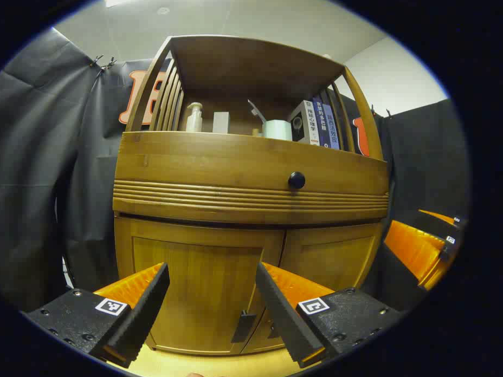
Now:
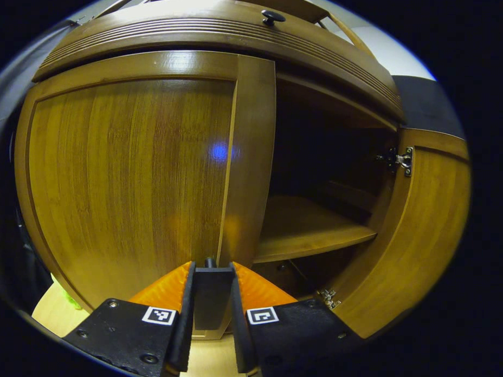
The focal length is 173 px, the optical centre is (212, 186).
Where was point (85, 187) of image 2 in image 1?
[187, 289]
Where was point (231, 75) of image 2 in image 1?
[260, 245]
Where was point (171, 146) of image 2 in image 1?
[233, 276]
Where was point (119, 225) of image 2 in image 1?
[203, 303]
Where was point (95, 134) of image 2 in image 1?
[195, 270]
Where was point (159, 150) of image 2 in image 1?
[228, 278]
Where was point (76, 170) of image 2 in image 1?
[182, 283]
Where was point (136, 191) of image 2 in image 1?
[215, 291]
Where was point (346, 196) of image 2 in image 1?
hidden
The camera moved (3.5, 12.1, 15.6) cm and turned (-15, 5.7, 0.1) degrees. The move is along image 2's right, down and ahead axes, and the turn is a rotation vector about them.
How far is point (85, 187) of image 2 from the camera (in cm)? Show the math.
Match in image 1: (187, 289)
Lens distortion: too large to triangulate
Depth by eye ≈ 11.0 cm
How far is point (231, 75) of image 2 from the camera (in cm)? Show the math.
Match in image 1: (260, 245)
Lens distortion: too large to triangulate
Depth by eye ≈ 9.7 cm
